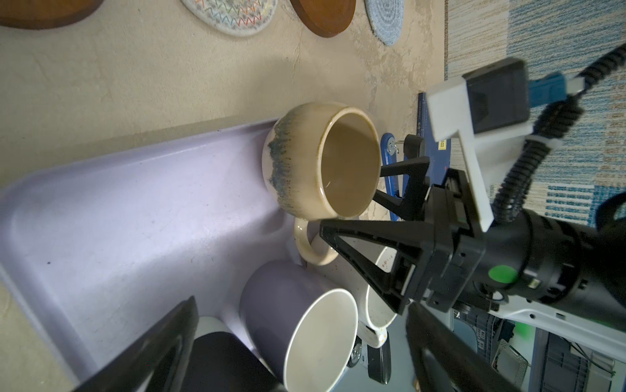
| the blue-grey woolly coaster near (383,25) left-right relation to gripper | right |
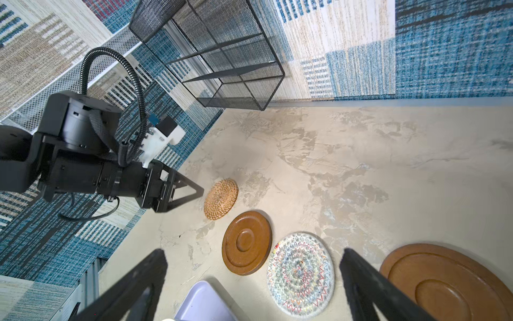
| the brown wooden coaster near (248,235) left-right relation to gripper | left |
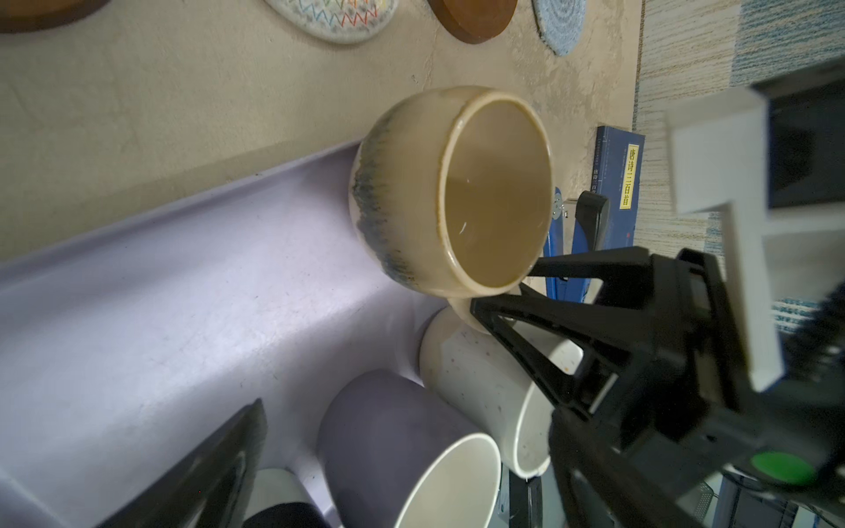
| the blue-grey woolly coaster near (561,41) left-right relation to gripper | right |
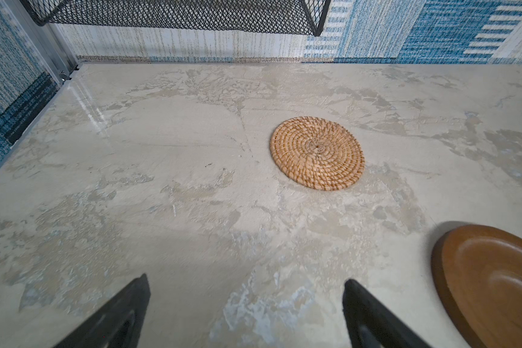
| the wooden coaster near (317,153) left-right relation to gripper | right |
